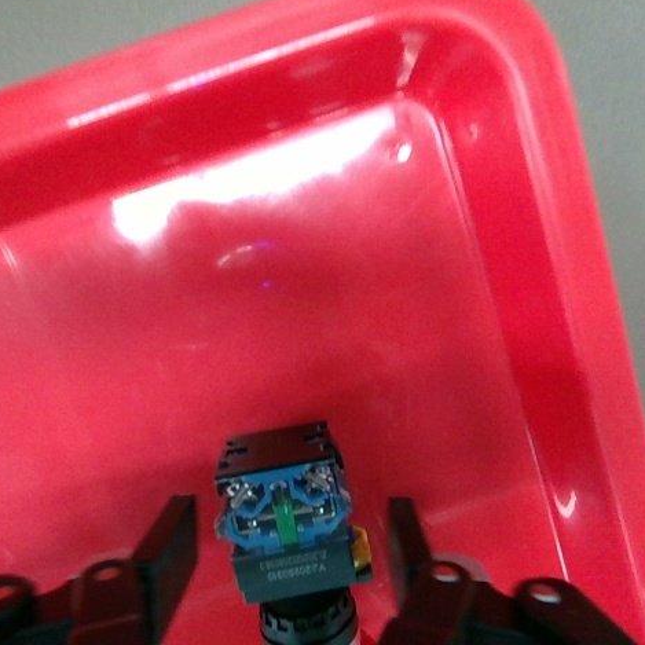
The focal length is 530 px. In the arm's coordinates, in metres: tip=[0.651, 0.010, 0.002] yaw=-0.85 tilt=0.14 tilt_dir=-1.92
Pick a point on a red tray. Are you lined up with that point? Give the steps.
Red tray: pixel (528, 260)
Where the gripper would land: (291, 522)
Offset right in the image ≈ 0.067 m
Offset up in the image ≈ 0.079 m
Image right, in the arm's axes = (cos(yaw), sin(yaw)) = (cos(-0.85), sin(-0.85)) = (0.660, -0.751)
Image up, in the arm's axes = (-sin(yaw), cos(yaw)) = (0.751, 0.660)
Move = offset right × image right + offset up × image up = 0.067 × (0.660, -0.751) + 0.079 × (0.751, 0.660) = (0.104, 0.002) m
Target = tip + move = (0.651, 0.010) + (0.104, 0.002) = (0.755, 0.012) m
Distance to move = √(0.104² + 0.002²) = 0.104 m
Lined up (within 0.02 m)? 0.104 ≥ 0.02, so no
